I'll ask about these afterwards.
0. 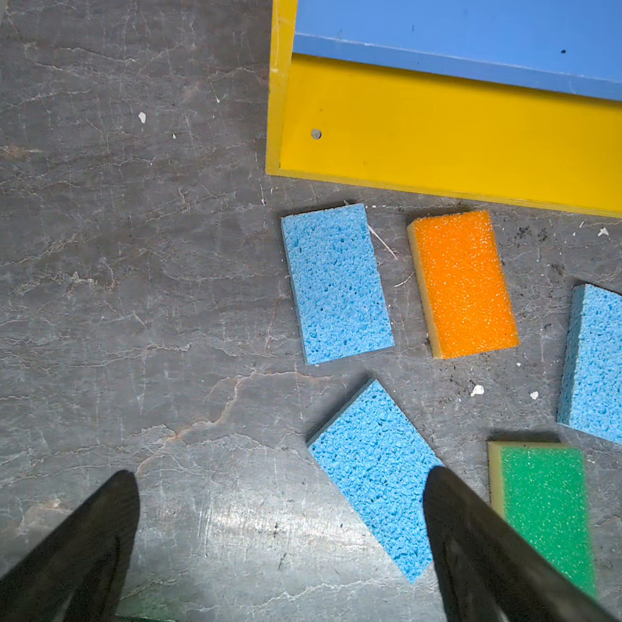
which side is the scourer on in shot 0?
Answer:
right
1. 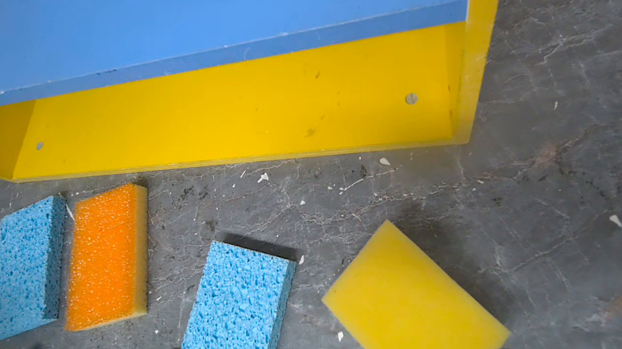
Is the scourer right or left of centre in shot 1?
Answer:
left
